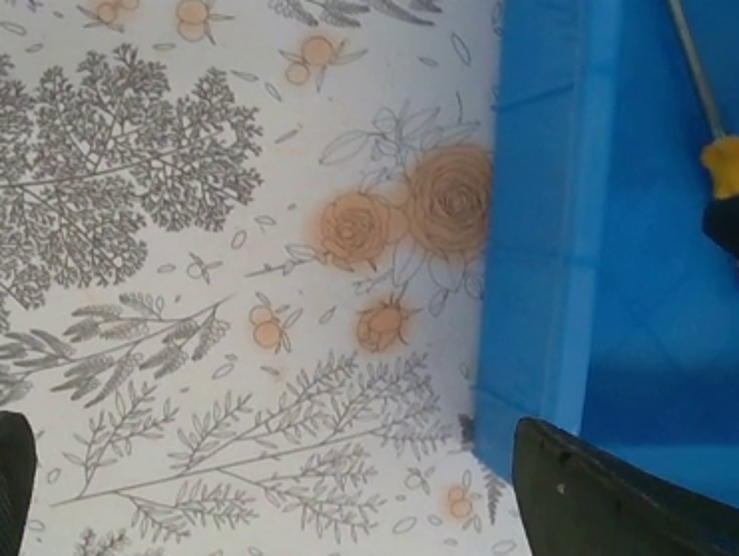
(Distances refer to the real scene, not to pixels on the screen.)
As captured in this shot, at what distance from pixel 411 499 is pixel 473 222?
0.375 ft

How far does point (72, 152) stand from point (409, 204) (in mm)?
128

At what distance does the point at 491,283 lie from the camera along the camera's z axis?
0.309m

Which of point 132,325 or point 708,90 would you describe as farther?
point 708,90

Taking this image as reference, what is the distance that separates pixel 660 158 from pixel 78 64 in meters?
0.227

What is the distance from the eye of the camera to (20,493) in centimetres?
12.9

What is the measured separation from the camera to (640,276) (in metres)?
0.332

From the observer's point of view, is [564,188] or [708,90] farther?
[708,90]

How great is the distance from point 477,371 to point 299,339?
2.89 inches

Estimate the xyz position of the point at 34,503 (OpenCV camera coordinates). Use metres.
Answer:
(-0.127, 0.086, 0.279)

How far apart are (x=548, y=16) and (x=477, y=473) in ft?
0.574

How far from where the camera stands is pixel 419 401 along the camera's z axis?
317 mm

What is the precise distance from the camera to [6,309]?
0.272 metres

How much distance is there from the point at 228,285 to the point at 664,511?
213 mm

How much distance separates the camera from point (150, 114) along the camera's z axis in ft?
0.924

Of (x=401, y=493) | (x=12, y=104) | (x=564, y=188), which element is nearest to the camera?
(x=564, y=188)

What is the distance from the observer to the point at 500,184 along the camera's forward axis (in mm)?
307

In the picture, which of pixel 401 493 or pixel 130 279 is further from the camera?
pixel 401 493

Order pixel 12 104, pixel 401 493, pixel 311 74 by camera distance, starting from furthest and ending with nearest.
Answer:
pixel 401 493
pixel 311 74
pixel 12 104

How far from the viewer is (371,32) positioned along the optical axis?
301mm

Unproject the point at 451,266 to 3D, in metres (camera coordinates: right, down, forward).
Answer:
(0.031, -0.004, 0.316)

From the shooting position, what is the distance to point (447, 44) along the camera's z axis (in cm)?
30.9

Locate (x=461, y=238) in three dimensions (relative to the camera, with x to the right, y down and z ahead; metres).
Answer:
(0.035, -0.015, 0.316)
